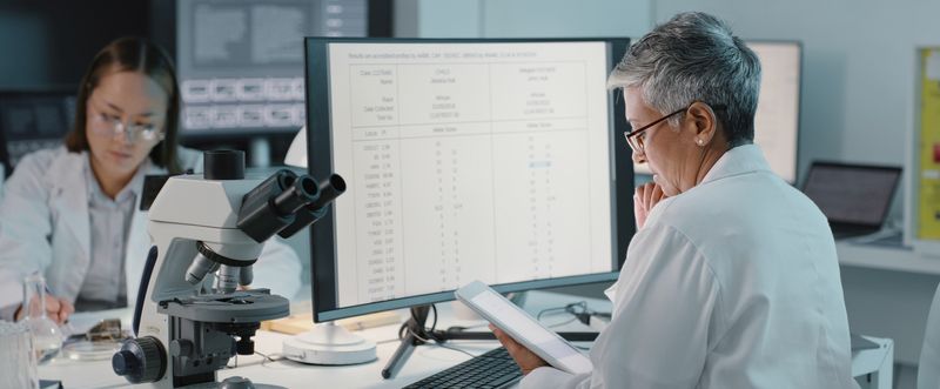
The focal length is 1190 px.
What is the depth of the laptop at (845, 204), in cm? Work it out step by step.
Edges: (799, 188), (898, 188)
Physical size ≈ 26.2 cm
Size in pixels = 898 − 799 = 99 px
Distance from the camera = focal length × physical size ÷ size in pixels = 1190 × 26.2 ÷ 99 = 314.9 cm
